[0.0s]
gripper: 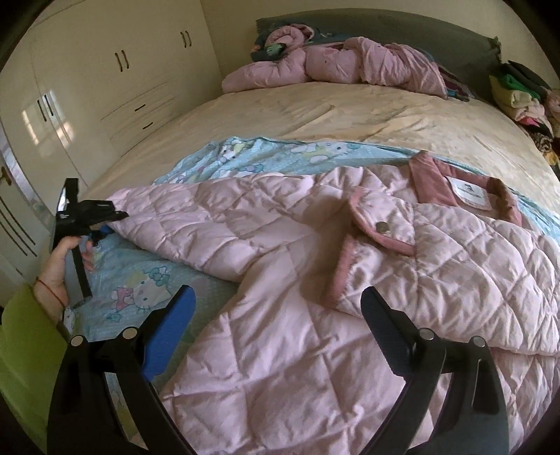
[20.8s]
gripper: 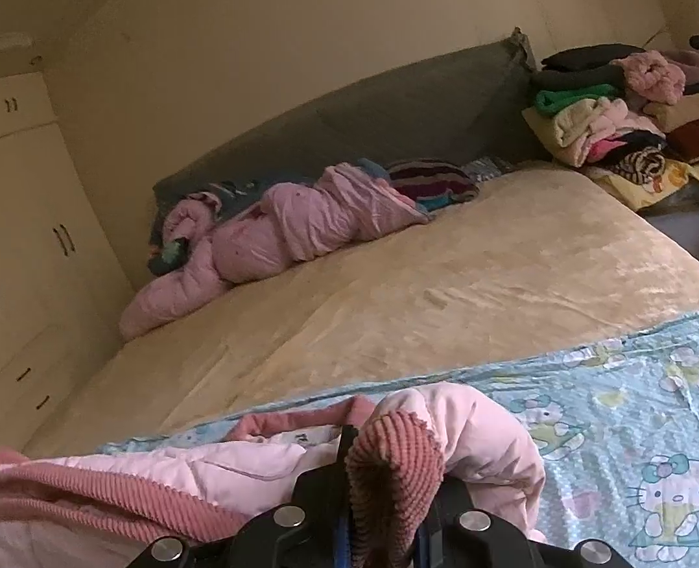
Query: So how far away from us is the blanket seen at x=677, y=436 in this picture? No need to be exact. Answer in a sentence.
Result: From where the picture was taken, the blanket seen at x=677, y=436 is about 27 centimetres away.
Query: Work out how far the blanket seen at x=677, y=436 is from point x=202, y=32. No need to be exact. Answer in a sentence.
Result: The vector from the blanket seen at x=677, y=436 to point x=202, y=32 has a length of 270 centimetres.
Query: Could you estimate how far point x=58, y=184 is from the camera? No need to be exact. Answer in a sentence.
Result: The camera is separated from point x=58, y=184 by 228 centimetres.
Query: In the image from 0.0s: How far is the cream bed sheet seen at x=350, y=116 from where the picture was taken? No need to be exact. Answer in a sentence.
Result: Seen from the camera, the cream bed sheet seen at x=350, y=116 lies at a depth of 56 centimetres.
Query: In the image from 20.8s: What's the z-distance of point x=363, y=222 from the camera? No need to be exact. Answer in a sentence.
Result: From the lens, point x=363, y=222 is about 129 centimetres away.
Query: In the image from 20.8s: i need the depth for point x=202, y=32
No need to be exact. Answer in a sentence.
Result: Point x=202, y=32 sits 197 centimetres from the camera.
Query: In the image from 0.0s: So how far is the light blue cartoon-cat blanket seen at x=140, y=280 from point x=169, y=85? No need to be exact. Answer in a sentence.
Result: distance from the light blue cartoon-cat blanket seen at x=140, y=280 to point x=169, y=85 is roughly 222 centimetres
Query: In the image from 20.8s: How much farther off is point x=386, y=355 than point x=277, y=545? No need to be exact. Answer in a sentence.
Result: Measured from the camera, point x=386, y=355 sits behind point x=277, y=545 by 59 centimetres.
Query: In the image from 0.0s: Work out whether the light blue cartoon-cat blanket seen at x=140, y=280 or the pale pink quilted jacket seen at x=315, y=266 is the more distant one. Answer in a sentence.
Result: Between the pale pink quilted jacket seen at x=315, y=266 and the light blue cartoon-cat blanket seen at x=140, y=280, the one that lies farther from the camera is the light blue cartoon-cat blanket.
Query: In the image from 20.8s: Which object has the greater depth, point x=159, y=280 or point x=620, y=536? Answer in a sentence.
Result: Seen from the camera, of point x=159, y=280 and point x=620, y=536 the further one is point x=159, y=280.
